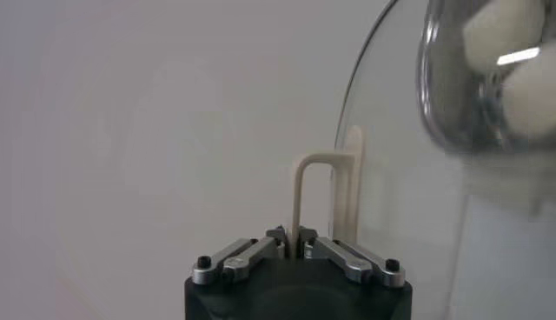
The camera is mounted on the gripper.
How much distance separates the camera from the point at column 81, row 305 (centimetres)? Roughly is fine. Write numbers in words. sixty-three centimetres
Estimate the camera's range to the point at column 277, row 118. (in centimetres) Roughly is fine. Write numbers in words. fifty-eight centimetres
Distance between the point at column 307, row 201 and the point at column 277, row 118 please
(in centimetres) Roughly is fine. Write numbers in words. eighteen centimetres
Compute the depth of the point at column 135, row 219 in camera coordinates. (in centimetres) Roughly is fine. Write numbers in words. sixty-one centimetres
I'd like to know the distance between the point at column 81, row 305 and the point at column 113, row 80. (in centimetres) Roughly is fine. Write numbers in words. fifty centimetres
